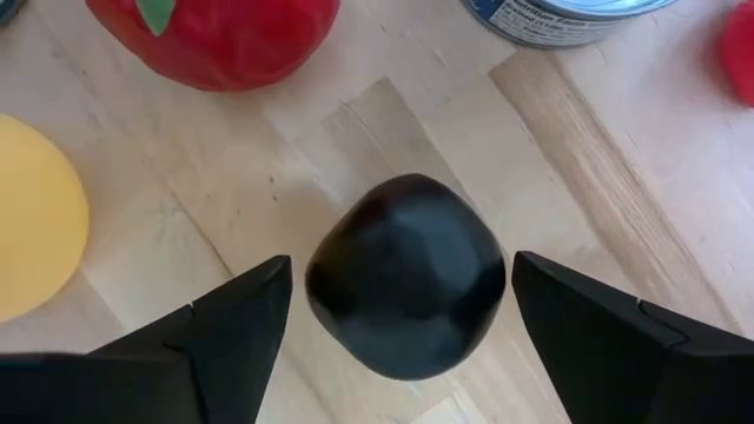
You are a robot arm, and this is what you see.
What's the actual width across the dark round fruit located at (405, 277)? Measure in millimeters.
Approximately 48 millimeters
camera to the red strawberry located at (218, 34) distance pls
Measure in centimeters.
Approximately 8.4 centimeters
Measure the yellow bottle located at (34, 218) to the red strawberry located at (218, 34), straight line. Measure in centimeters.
Approximately 8.4 centimeters
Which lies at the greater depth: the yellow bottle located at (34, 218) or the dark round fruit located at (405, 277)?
The yellow bottle
